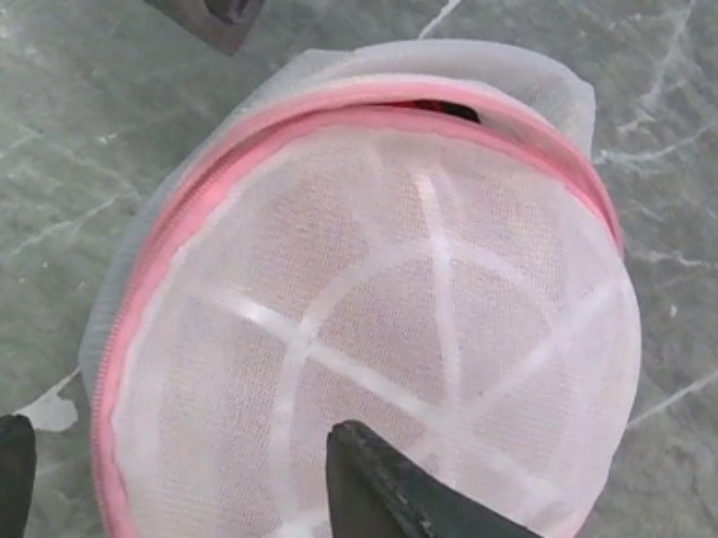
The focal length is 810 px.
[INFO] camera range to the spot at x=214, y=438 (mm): 182
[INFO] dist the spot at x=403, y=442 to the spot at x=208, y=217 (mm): 71
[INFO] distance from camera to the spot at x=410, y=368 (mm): 195
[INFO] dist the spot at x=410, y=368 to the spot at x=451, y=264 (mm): 27
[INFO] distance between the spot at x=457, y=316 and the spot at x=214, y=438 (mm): 65
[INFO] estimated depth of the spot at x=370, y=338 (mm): 191
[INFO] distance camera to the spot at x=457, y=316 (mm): 201
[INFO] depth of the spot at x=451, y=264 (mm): 201
